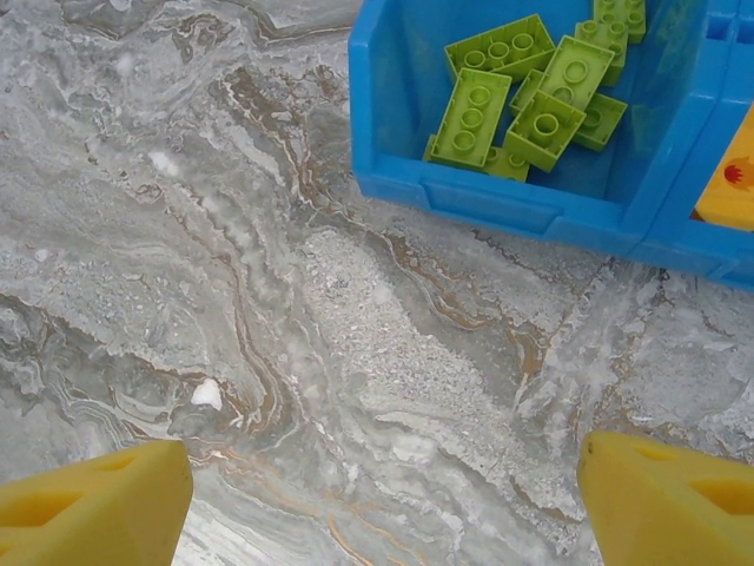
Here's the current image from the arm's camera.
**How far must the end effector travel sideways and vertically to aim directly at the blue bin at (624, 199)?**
121 millimeters to the right; 13 millimeters up

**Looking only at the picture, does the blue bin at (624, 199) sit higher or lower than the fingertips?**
higher

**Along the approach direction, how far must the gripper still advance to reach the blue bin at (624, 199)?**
151 millimeters

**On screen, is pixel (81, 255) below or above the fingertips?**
above

